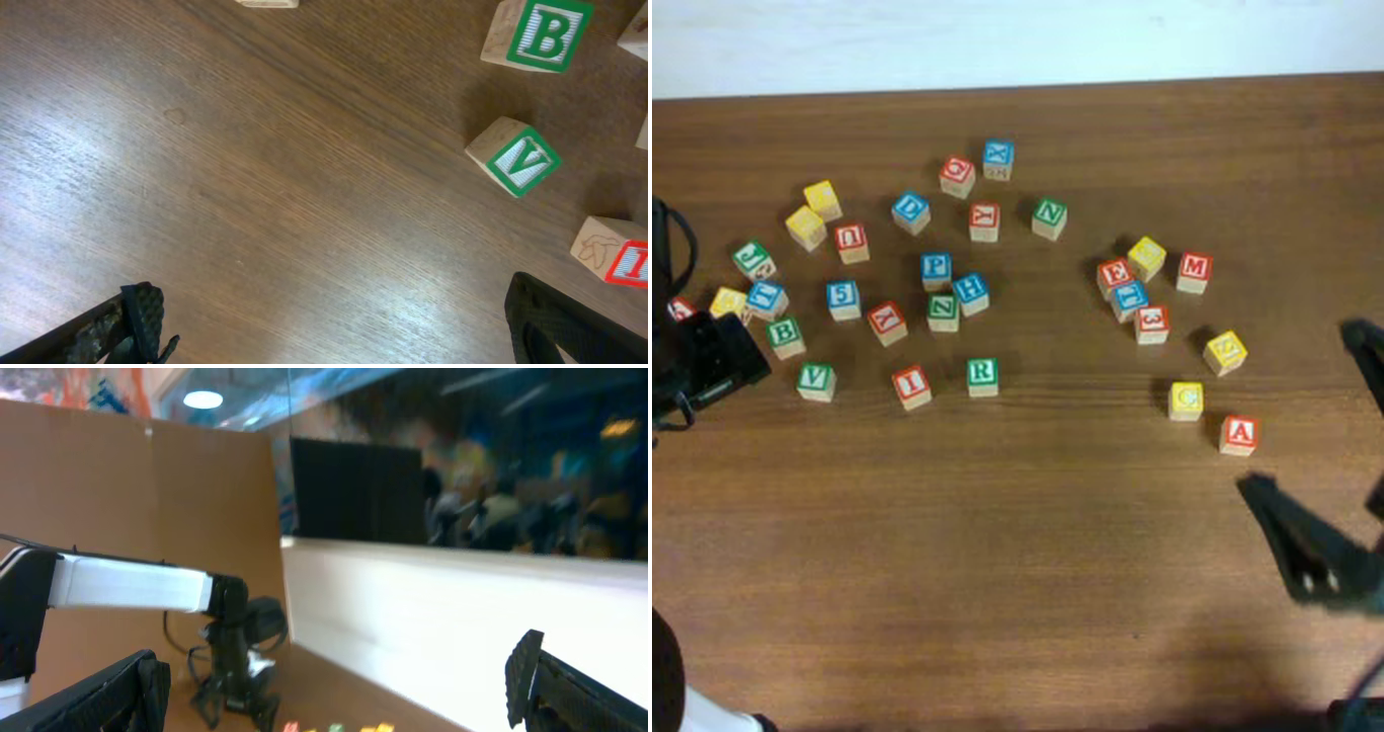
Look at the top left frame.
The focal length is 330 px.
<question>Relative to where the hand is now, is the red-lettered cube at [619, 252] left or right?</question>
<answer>right</answer>
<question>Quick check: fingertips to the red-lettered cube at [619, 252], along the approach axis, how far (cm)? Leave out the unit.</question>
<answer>8.2</answer>
